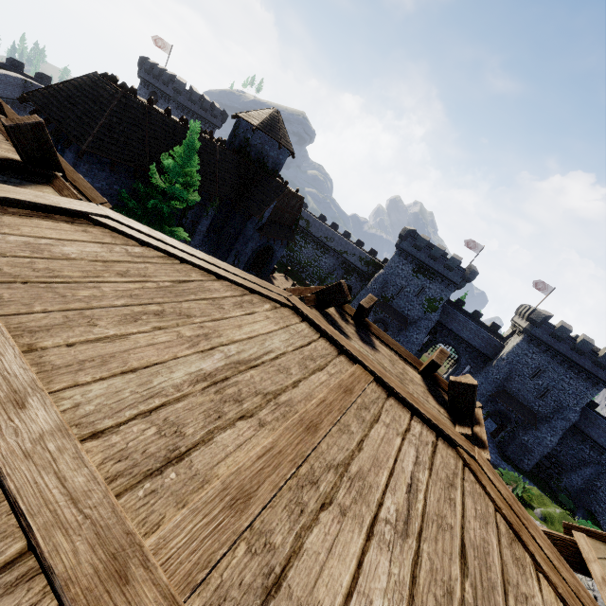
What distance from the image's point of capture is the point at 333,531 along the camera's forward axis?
1593 mm

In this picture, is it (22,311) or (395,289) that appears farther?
(395,289)

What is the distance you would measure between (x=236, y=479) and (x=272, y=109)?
1234 inches

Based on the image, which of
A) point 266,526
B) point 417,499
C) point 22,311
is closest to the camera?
point 266,526

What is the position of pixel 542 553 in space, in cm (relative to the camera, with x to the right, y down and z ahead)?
(184, 193, 233)

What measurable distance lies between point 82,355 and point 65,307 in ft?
1.48

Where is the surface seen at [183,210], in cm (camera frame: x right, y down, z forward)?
(-892, -687, 2256)

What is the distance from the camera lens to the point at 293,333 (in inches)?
129

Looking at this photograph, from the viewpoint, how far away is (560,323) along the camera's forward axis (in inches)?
1451

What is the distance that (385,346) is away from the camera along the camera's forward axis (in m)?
4.59

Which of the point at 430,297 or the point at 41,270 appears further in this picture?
the point at 430,297

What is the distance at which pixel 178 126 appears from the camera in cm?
2002

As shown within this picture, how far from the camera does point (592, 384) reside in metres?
36.2

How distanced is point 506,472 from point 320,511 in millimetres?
36283

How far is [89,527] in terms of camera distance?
105 centimetres

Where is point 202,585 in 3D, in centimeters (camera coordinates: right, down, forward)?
(-37, 105, 112)

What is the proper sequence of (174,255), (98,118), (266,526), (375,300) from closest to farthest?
(266,526) < (174,255) < (375,300) < (98,118)

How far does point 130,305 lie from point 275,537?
69.1 inches

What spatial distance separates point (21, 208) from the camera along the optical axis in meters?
2.47

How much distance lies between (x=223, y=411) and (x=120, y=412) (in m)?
0.57

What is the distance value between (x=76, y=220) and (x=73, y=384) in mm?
1990

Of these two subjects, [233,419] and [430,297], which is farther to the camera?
[430,297]

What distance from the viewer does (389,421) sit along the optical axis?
112 inches
